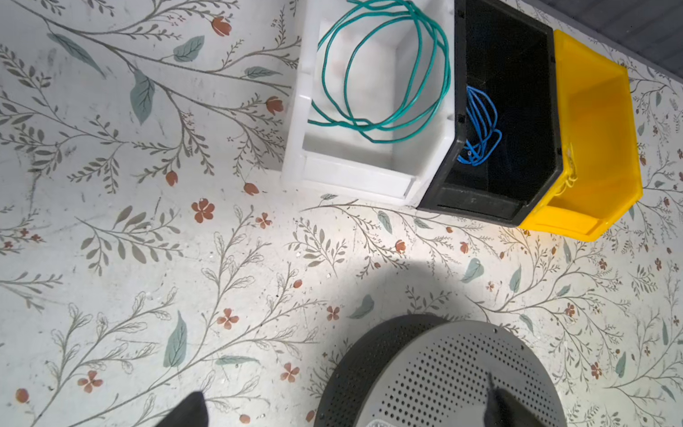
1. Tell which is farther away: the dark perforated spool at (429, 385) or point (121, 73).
Point (121, 73), it's more distant.
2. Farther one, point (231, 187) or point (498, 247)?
That's point (498, 247).
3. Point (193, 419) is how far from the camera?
Looks like 8.3cm.
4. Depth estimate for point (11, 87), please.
Looks like 21.1cm.
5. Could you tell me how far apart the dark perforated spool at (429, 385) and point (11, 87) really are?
About 33.6cm.
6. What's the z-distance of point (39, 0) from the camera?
Roughly 22.8cm from the viewpoint.
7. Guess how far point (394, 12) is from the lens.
About 26.7cm.
